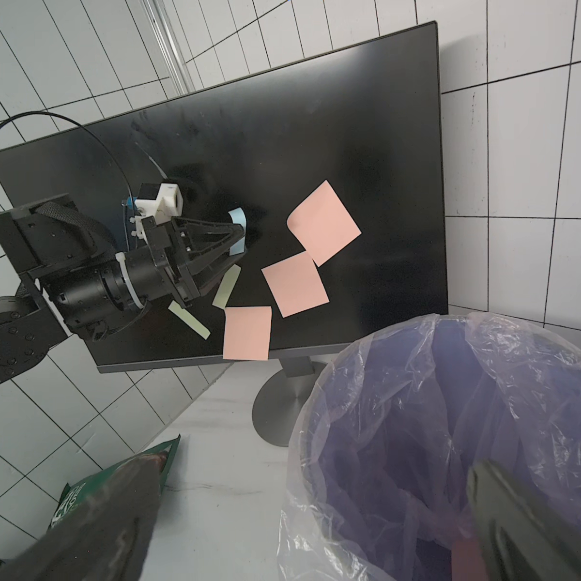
What's the distance from the claw tips to the bin at (431, 323)? Roughly is fine.
Estimated at 11 inches.
How far am I from the monitor at (316, 125), measured at the fingertips? Roughly is fine.
Something like 14 inches.
